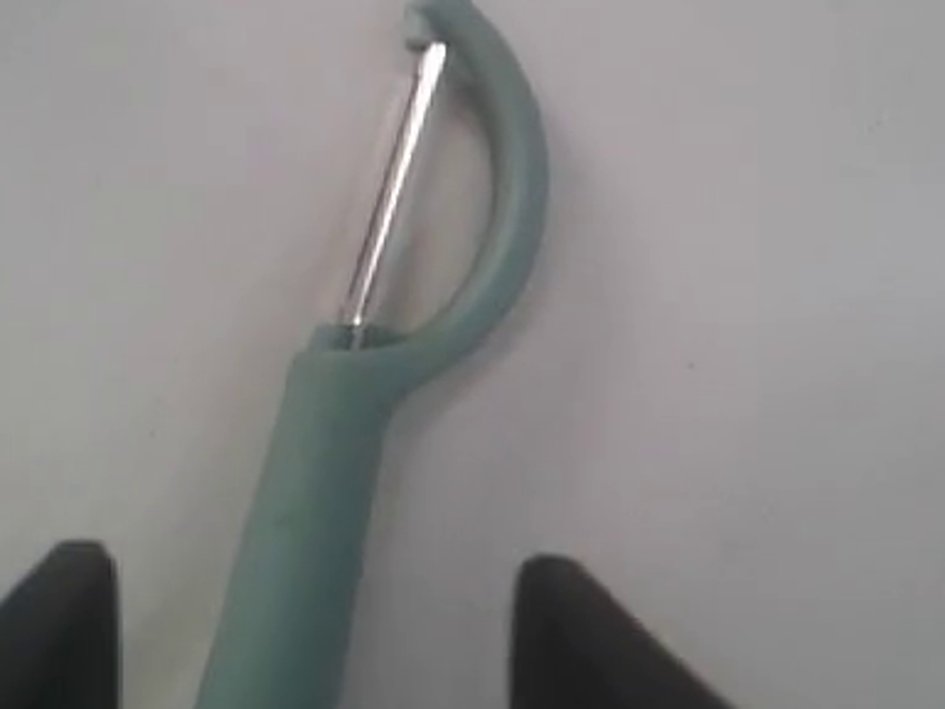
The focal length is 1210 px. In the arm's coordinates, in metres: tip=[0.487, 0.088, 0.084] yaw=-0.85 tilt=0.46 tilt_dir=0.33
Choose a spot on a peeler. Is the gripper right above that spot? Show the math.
Peeler: at (303, 579)
Spot straight below the gripper: (233, 569)
Offset right in the image ≈ 0.009 m
Offset up in the image ≈ -0.002 m
Image right, in the arm's axes = (cos(yaw), sin(yaw)) = (cos(-0.85), sin(-0.85)) = (0.660, -0.751)
Image up, in the arm's axes = (-sin(yaw), cos(yaw)) = (0.751, 0.660)
Move = offset right × image right + offset up × image up = 0.009 × (0.660, -0.751) + (-0.002) × (0.751, 0.660) = (0.004, -0.008) m
Target = tip + move = (0.487, 0.088) + (0.004, -0.008) = (0.491, 0.080) m
Length of the move = √(0.004² + (-0.008)²) = 0.009 m
Lined up (within 0.02 m)? 0.009 < 0.02, so yes
